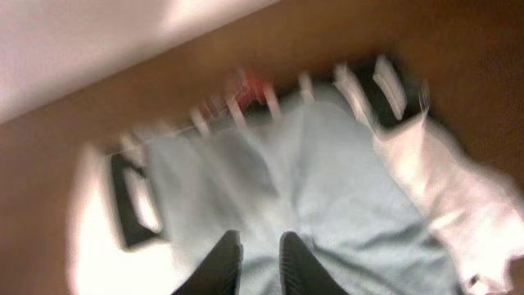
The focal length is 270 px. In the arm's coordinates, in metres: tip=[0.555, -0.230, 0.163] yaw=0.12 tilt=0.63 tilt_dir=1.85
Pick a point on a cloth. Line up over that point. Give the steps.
Cloth: at (467, 197)
Where the gripper would land: (276, 220)
Error right in the picture ≈ 0.149 m
Error up in the picture ≈ 0.018 m
Picture right, in the arm's axes = (cos(yaw), sin(yaw)) = (cos(0.12), sin(0.12)) = (0.993, 0.120)
Picture up, in the arm's axes = (-sin(yaw), cos(yaw)) = (-0.120, 0.993)
Move = error right × picture right + error up × picture up = 0.149 × (0.993, 0.120) + 0.018 × (-0.120, 0.993) = (0.146, 0.036) m
New position = tip + move = (0.555, -0.230) + (0.146, 0.036) = (0.701, -0.194) m
Length of the move = √(0.146² + 0.036²) = 0.150 m
Lined up to begin with (within 0.02 m)? 0.150 ≥ 0.02, so no
